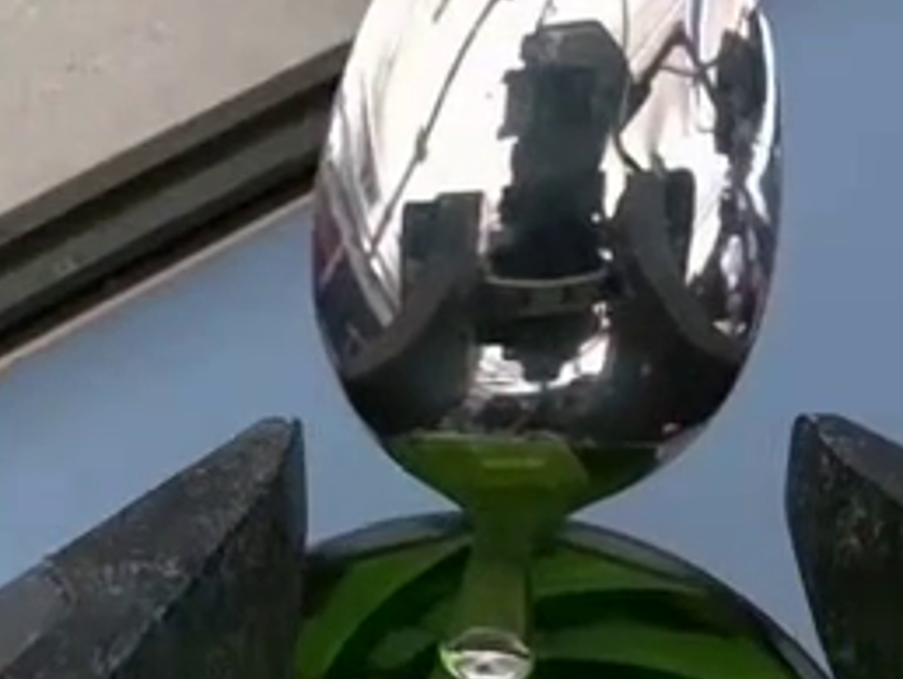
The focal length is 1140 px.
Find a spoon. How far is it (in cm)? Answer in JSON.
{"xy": [547, 169], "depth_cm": 9.8}
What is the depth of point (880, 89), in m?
0.271
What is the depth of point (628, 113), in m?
0.099
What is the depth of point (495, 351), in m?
0.100
